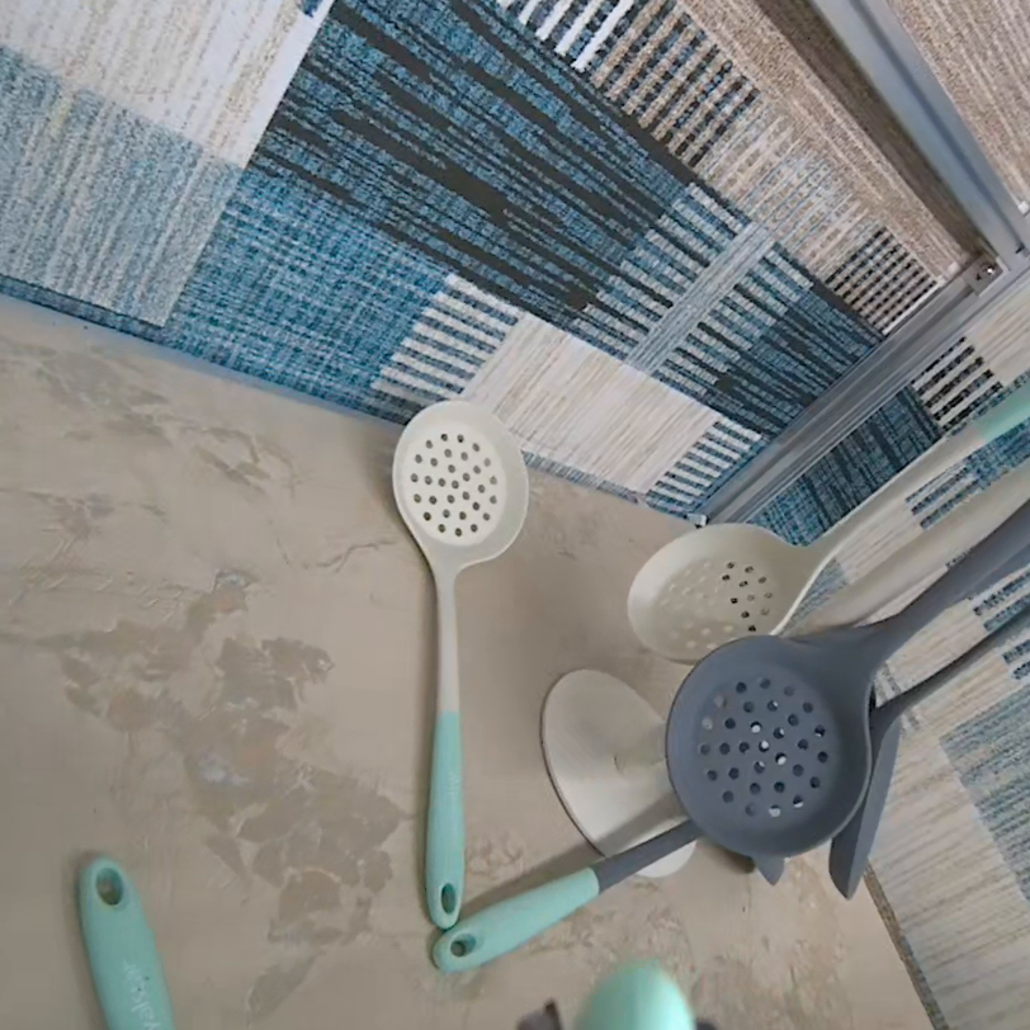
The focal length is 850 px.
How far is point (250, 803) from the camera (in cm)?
37.1
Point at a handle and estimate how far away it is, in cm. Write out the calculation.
Position in the image: (445, 807)
Edges: (444, 579), (444, 927)
Size in pixels = 927 - 579 = 348 px
Actual size ~ 19.3 cm
Depth = focal length * actual size / size in pixels = 850 * 19.3 / 348 = 47.1 cm
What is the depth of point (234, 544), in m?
0.441
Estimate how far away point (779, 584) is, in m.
0.473
